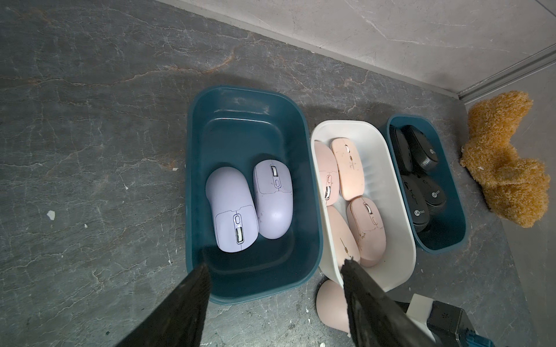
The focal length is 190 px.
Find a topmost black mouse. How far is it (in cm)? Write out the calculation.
Pixel: (423, 153)
Edge pixels: (410, 125), (431, 169)
Span in pixels = √((431 − 410)² + (169 − 125)²) = 49 px
Actual span ≈ 9.5 cm
Distance = focal length × actual span ÷ span in pixels = 190 × 9.5 ÷ 49 = 36.8 cm
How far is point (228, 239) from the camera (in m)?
0.250
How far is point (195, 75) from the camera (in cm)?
32.2
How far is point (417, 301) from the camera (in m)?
0.212
